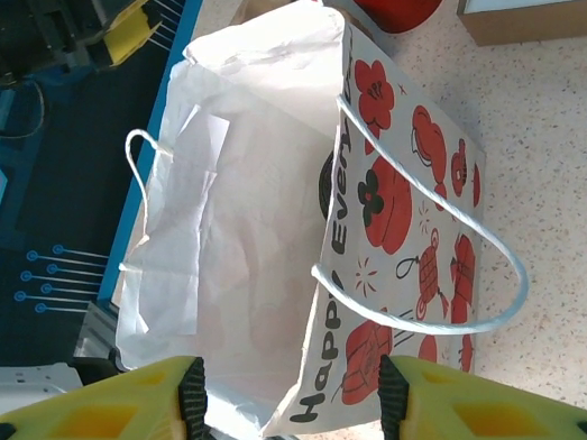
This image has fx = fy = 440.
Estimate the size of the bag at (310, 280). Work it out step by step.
Actual size ≈ 23.1 cm
Edge pixels: (220, 30), (361, 422)
Size in pixels = √((361 − 220)² + (422 − 30)²) = 417 px
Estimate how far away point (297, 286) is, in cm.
37.8
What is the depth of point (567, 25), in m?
0.360
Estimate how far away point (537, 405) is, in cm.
6.7
